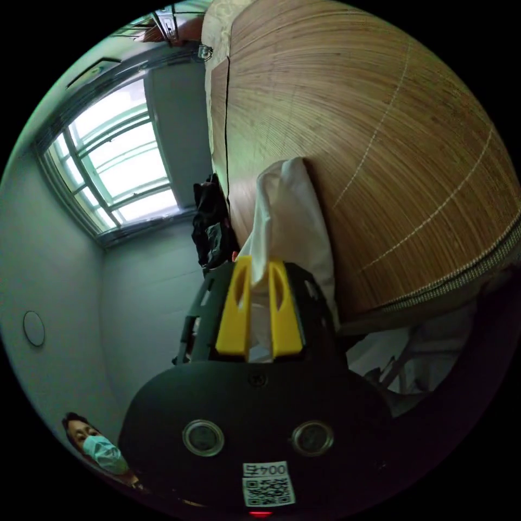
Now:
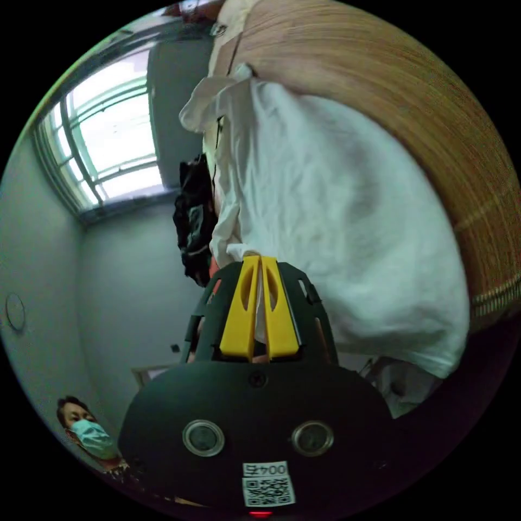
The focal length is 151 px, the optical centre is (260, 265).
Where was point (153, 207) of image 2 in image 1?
[170, 227]
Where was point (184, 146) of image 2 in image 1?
[194, 168]
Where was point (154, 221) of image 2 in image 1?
[173, 241]
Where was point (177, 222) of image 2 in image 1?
[196, 240]
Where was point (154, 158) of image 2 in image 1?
[167, 181]
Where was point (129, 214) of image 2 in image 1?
[148, 235]
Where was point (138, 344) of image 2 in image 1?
[163, 359]
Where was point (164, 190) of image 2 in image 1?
[180, 210]
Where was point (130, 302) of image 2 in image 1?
[154, 319]
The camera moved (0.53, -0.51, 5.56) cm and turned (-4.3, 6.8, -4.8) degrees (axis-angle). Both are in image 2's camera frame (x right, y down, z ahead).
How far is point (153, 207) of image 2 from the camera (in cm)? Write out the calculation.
Match in image 1: (170, 227)
Lens distortion: too large to triangulate
Depth by eye: about 280.2 cm
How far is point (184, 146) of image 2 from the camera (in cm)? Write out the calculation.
Match in image 1: (194, 168)
Lens distortion: too large to triangulate
Depth by eye: about 193.5 cm
